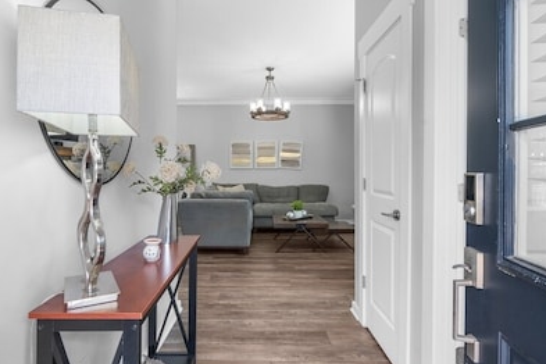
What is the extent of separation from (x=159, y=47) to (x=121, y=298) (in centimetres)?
182

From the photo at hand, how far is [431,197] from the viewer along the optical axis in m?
1.76

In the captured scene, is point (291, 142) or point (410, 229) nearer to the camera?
point (410, 229)

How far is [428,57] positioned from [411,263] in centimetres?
101

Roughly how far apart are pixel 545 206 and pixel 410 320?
1536 millimetres

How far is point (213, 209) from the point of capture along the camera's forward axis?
5392 mm

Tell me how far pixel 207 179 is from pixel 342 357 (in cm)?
139

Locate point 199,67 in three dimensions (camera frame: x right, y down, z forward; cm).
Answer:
(-112, -173, 583)

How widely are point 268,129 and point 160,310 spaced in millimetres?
6030

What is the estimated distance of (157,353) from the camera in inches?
90.5

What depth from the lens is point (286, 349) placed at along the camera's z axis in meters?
2.53

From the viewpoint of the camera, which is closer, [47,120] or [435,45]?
[47,120]

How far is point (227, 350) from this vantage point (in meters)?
2.49

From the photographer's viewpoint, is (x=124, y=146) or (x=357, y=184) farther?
(x=357, y=184)

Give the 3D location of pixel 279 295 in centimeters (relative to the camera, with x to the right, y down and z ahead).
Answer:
(6, 107, 364)

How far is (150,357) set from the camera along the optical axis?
7.20 feet

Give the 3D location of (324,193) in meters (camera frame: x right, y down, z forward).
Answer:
(1.07, 0.25, 8.15)

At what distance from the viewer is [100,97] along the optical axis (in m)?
0.98

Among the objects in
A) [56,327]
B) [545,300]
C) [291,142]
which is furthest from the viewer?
[291,142]

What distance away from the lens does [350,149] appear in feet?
27.9

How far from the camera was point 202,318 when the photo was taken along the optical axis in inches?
119

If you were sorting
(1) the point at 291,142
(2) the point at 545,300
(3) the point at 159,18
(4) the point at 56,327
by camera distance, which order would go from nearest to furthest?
1. (2) the point at 545,300
2. (4) the point at 56,327
3. (3) the point at 159,18
4. (1) the point at 291,142

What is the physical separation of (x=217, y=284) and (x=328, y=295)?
1.14 metres
